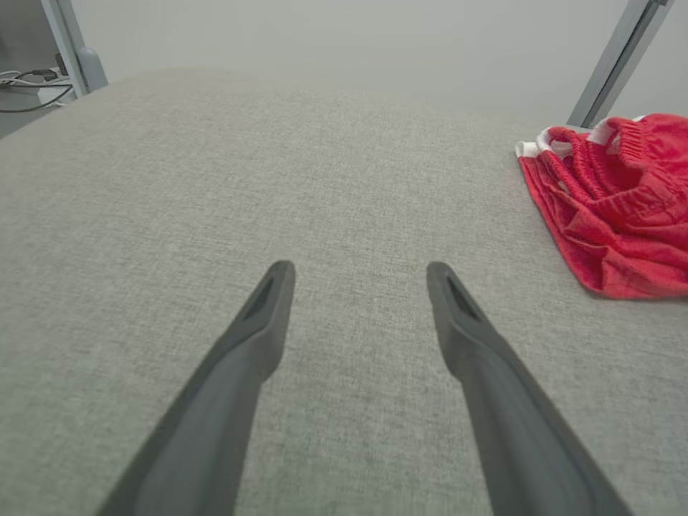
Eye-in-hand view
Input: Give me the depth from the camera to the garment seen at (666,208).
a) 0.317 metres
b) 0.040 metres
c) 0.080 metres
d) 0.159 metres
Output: d)
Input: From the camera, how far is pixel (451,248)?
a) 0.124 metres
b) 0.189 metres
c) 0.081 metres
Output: b)
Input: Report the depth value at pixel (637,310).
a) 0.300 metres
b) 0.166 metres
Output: b)
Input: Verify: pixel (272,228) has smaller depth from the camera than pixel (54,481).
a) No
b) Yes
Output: a)
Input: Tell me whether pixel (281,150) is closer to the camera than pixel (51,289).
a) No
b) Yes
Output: a)
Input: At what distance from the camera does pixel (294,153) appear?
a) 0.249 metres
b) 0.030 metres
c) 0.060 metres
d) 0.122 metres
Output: a)
